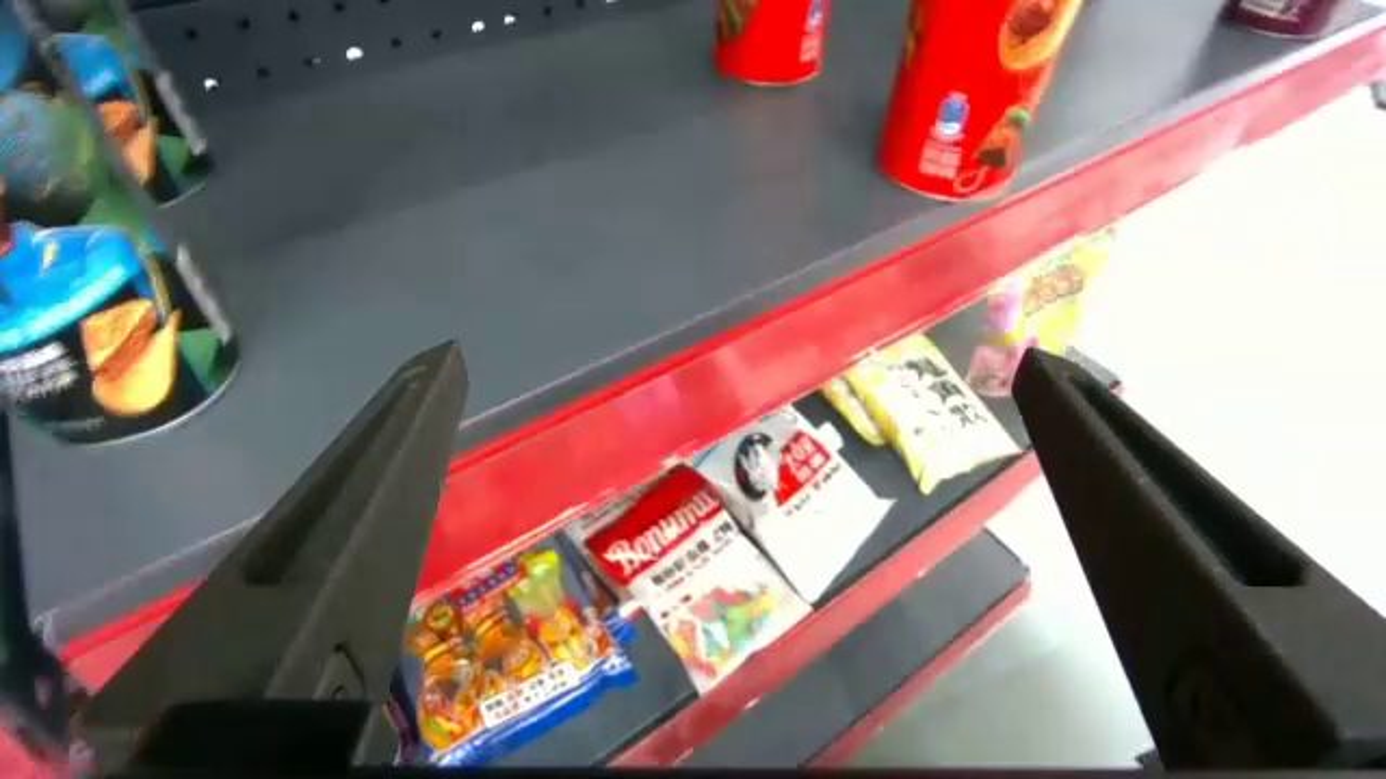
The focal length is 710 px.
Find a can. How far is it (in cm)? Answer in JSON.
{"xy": [979, 57], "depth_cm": 28.8}
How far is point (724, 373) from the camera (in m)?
0.257
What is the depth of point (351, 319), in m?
0.259
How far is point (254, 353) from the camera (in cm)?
24.7
